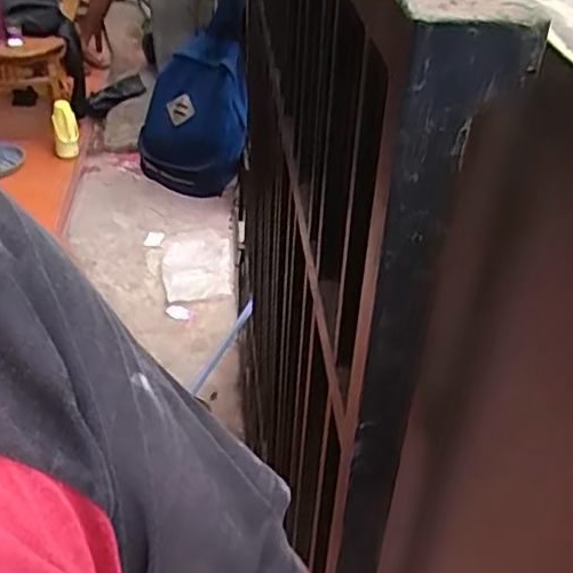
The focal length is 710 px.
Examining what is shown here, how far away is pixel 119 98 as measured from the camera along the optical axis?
2.74 meters

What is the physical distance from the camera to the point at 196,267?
7.861 feet

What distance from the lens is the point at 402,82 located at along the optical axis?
32.6 cm

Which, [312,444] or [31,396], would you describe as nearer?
[31,396]

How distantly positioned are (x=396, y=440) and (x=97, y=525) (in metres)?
0.27

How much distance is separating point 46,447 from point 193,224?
7.762ft

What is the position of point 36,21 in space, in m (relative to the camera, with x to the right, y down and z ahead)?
(-0.838, -0.887, 2.390)

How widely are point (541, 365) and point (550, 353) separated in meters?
0.01

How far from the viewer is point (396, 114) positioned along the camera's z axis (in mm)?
341

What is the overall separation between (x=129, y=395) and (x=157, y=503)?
0.04 metres

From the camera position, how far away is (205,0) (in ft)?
7.20

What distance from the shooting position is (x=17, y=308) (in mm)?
225

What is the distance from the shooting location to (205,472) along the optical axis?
0.32 metres

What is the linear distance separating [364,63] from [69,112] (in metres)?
2.38

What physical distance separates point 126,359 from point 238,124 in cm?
132.8

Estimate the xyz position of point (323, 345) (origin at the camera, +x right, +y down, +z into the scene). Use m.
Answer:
(0.031, 0.051, 0.604)

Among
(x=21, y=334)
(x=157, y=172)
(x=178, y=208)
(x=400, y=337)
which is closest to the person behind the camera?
(x=21, y=334)

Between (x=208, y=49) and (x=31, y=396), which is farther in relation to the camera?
(x=208, y=49)

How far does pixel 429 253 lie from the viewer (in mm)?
383

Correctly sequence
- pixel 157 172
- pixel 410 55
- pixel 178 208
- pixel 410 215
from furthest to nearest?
pixel 178 208, pixel 157 172, pixel 410 215, pixel 410 55

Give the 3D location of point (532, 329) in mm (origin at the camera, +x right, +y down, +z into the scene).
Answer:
(138, 24, 400)

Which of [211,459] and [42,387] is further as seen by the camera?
[211,459]

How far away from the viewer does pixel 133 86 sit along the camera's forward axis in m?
2.70
